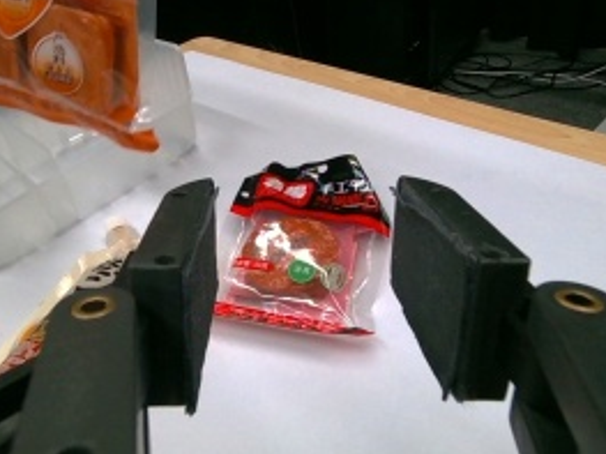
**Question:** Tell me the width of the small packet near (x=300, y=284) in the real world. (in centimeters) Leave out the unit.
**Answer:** 9.1

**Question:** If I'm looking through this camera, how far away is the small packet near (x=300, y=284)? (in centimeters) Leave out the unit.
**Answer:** 29.4

